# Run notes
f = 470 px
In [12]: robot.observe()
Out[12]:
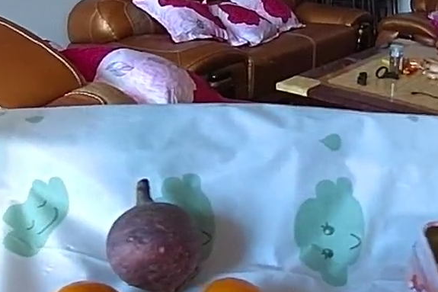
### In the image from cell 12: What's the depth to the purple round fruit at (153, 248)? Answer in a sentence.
The depth of the purple round fruit at (153, 248) is 232 mm.

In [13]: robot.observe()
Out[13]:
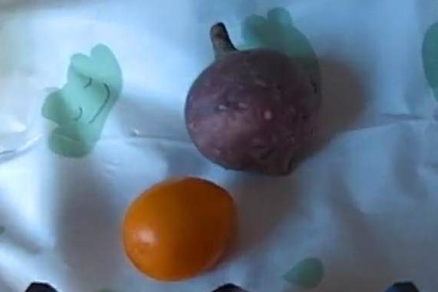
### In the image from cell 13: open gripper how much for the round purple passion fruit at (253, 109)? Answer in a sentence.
For the round purple passion fruit at (253, 109), the width is 49 mm.

